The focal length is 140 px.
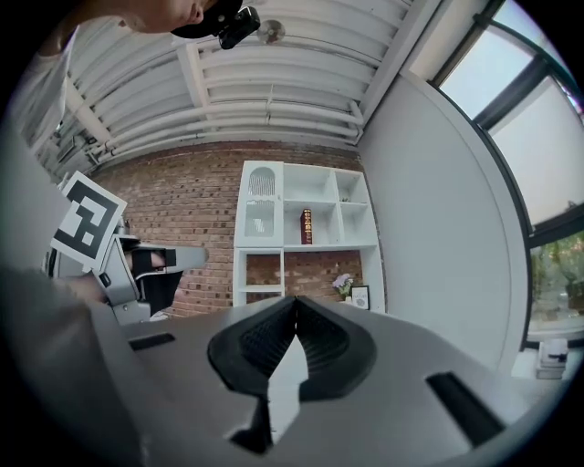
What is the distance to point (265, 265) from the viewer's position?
1.068 metres

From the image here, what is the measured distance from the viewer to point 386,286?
1131 mm

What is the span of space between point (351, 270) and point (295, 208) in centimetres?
74.0

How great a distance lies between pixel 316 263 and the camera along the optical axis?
44.59 inches

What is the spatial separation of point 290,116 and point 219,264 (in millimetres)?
1597

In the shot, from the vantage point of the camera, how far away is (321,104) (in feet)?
4.116

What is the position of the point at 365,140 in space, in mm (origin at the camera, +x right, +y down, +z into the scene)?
(861, -1097, 1393)

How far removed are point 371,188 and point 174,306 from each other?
88.18 inches

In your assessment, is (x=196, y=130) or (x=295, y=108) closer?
(x=295, y=108)

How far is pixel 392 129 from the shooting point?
959 millimetres

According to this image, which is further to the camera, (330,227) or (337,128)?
(337,128)

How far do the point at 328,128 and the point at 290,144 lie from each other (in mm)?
470

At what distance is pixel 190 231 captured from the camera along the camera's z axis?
1051 mm

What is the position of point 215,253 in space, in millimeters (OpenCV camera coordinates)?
(-649, 182, 1039)

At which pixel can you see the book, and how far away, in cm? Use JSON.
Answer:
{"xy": [307, 226], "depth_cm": 95.4}

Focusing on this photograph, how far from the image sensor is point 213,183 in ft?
3.939

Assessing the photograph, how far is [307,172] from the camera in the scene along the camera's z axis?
1.071m
